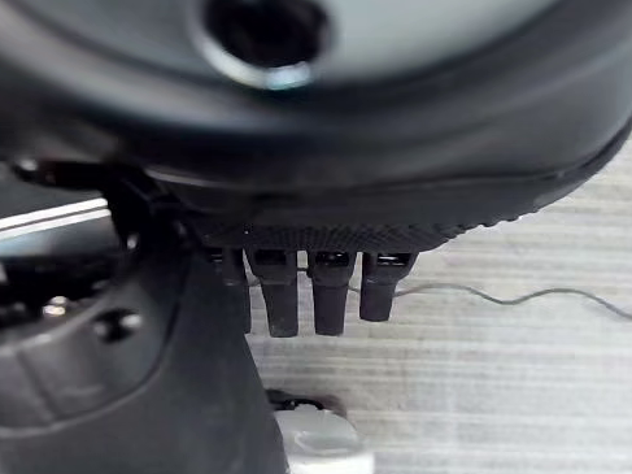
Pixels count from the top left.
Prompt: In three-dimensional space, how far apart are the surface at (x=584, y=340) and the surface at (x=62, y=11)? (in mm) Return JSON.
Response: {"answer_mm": 767}

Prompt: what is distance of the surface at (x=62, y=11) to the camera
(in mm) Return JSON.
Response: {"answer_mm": 49}

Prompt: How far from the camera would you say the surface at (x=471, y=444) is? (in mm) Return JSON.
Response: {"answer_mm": 578}

